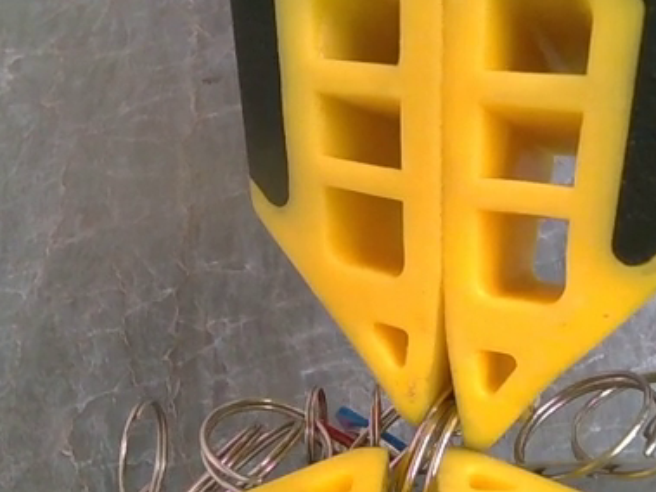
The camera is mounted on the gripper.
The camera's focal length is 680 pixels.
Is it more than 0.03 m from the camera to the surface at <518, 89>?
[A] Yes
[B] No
[A] Yes
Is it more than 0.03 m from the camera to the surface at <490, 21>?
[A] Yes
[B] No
[A] Yes
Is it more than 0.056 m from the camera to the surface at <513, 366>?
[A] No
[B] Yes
[B] Yes
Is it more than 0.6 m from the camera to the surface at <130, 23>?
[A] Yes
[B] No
[B] No
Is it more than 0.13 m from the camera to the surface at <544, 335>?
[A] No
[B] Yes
[A] No
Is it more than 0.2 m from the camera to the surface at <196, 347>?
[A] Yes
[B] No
[A] Yes
